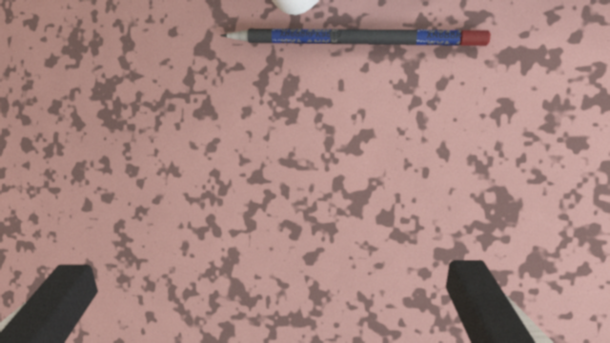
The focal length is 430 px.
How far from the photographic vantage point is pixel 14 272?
276 millimetres

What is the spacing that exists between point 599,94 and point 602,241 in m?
0.073

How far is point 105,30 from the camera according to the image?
262 mm

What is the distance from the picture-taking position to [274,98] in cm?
24.3

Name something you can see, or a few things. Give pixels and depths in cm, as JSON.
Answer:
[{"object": "pen", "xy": [364, 36], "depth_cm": 22.6}]

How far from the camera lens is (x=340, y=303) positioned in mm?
237

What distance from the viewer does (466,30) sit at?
217 millimetres

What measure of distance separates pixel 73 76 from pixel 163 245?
120 millimetres

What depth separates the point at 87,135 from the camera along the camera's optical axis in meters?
0.265

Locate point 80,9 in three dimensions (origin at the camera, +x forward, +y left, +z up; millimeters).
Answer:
(265, 140, 101)

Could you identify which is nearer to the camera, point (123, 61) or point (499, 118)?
point (499, 118)

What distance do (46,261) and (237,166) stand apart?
0.466 feet

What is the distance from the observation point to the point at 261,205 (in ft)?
0.804

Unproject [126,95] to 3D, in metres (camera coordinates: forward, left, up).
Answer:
(0.260, 0.109, 0.046)

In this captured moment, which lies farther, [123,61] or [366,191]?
[123,61]

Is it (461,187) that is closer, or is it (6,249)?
(461,187)

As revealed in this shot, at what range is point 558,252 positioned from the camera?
0.710 ft

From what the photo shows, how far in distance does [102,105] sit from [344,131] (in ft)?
0.495
